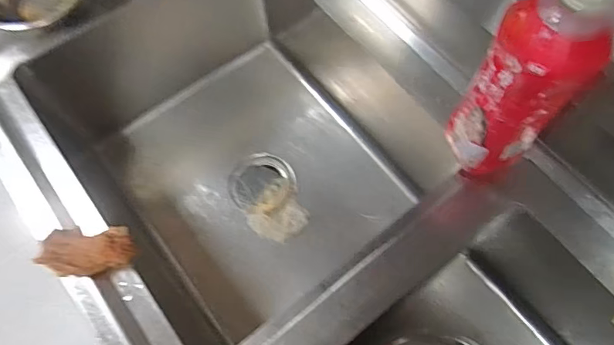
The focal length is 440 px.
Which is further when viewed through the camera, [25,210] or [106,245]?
[25,210]

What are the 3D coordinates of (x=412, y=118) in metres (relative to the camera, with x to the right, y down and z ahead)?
(0.160, -0.081, 0.659)

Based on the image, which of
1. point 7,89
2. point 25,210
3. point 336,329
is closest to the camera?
point 336,329

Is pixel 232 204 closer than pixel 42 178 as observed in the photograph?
No

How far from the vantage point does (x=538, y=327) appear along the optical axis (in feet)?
2.160

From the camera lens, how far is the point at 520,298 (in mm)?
682

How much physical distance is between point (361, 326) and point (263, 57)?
58.8 centimetres

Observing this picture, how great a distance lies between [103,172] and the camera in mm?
829

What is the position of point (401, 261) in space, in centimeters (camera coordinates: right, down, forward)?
(11.0, 10.2, 49.8)

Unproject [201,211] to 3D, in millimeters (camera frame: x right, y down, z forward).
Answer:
(-183, 70, 803)

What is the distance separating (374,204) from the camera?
2.511 ft

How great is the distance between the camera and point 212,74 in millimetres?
888

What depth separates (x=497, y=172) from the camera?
0.518 meters

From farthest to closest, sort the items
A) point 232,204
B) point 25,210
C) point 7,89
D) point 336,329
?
point 232,204, point 7,89, point 25,210, point 336,329

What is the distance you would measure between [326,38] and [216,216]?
37.6 cm

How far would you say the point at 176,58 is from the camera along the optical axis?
822 millimetres

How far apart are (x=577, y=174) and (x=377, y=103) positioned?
0.327 metres

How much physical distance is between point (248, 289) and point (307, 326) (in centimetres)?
28.6

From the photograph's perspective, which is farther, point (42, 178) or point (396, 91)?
point (396, 91)

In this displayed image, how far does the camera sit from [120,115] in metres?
0.830

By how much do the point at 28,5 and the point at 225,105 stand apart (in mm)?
341

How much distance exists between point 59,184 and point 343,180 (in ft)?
1.423

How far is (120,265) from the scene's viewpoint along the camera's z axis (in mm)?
510
